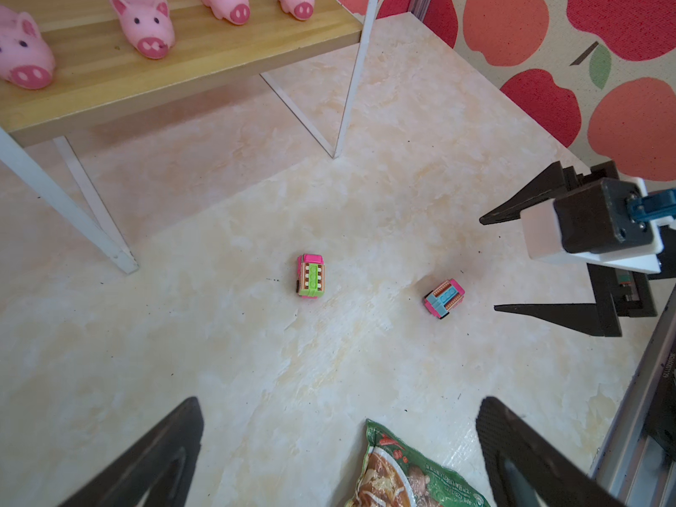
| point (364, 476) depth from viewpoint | 0.25 metres |
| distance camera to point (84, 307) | 0.27 metres |
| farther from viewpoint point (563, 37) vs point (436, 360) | point (563, 37) |
